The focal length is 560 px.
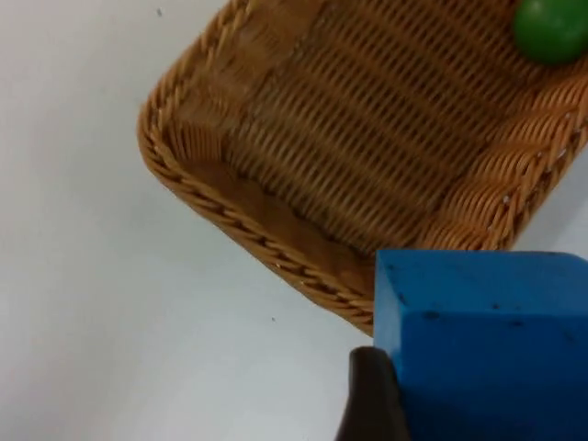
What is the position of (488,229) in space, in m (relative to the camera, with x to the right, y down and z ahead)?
(0.098, -0.004, 0.283)

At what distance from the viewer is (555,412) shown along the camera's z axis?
0.097m

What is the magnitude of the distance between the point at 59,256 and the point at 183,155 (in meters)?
0.116

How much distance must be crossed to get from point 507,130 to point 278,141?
0.129 meters

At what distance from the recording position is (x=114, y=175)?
1.126 ft

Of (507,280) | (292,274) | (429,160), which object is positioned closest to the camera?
(507,280)

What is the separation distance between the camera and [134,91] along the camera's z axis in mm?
344

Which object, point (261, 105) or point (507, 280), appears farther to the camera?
point (261, 105)

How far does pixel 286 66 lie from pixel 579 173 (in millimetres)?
185

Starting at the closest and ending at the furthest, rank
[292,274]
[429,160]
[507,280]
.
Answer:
[507,280], [292,274], [429,160]

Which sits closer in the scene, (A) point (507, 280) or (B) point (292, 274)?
(A) point (507, 280)

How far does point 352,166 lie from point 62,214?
7.00 inches

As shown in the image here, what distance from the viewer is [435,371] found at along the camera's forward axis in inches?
3.84

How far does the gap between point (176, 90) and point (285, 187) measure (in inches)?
3.31

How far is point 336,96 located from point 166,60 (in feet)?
0.352

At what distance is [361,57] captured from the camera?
327 millimetres

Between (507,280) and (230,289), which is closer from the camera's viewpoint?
(507,280)

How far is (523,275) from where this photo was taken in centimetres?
12.0

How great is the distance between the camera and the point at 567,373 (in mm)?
96

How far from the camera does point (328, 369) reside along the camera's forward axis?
0.336m

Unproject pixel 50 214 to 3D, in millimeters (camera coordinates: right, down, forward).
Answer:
(-148, -13, 343)

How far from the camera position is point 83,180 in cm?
34.3

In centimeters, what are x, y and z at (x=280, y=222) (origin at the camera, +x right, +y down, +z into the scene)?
(-0.7, -0.7, 29.9)
